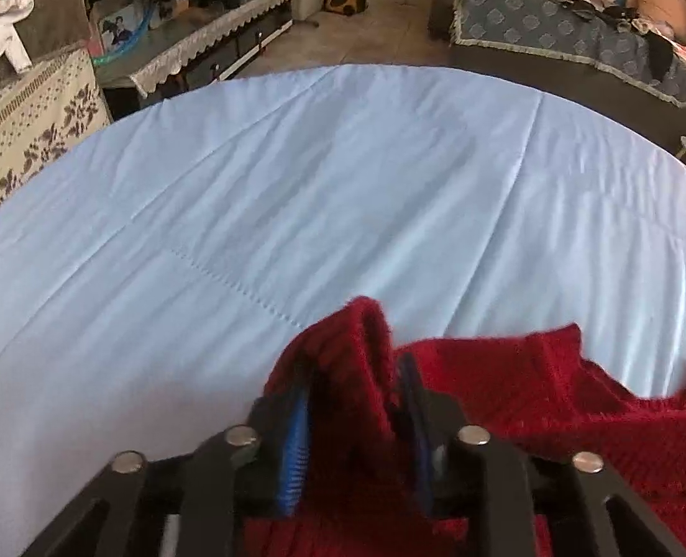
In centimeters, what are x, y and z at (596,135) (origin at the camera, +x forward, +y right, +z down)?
(36.2, 30.3, -17.0)

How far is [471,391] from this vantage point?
17.9cm

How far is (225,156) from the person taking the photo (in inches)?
11.75

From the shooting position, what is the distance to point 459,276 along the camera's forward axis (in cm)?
23.4

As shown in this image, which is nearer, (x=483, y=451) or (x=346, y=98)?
(x=483, y=451)

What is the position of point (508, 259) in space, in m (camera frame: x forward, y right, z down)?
(0.243, 0.112, -0.012)

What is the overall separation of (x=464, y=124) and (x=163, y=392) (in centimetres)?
34.1

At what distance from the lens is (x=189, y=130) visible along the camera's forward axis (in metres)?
0.32

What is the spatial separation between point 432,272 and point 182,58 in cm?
170.0

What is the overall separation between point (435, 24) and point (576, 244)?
2968 mm

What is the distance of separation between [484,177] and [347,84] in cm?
19.2

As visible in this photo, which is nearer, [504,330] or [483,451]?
[483,451]

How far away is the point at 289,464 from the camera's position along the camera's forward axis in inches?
2.92

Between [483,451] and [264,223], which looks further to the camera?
[264,223]

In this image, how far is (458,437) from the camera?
77 mm

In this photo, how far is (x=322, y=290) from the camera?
0.741 feet

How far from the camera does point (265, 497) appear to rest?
0.07 metres

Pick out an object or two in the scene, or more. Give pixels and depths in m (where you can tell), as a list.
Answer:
- red knit sweater (632, 415)
- blue patterned throw (558, 30): 1.286 m
- light blue bed cover (291, 202): 0.267 m
